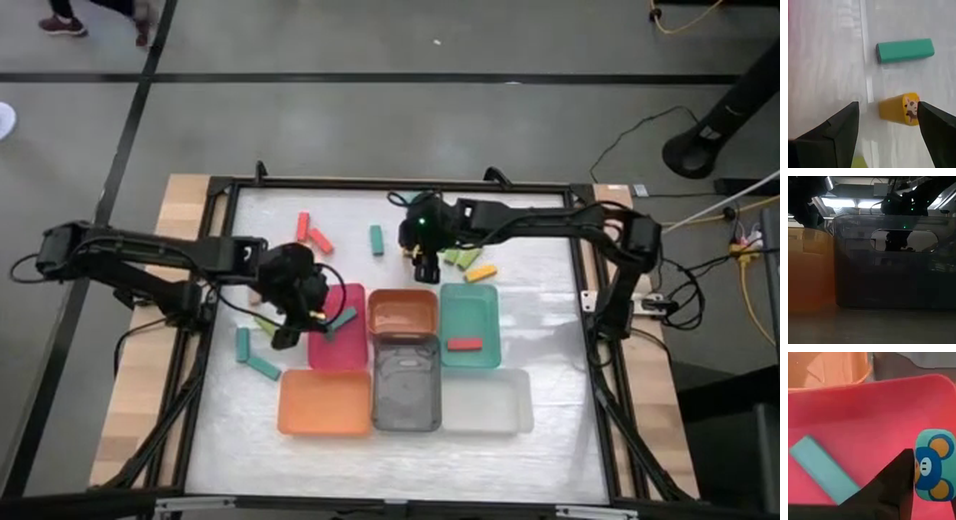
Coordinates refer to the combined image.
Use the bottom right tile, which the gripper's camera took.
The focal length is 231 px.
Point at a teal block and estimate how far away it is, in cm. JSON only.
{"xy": [935, 465], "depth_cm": 8.5}
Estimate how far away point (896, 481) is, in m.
0.073
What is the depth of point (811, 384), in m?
0.243
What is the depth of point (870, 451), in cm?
23.6
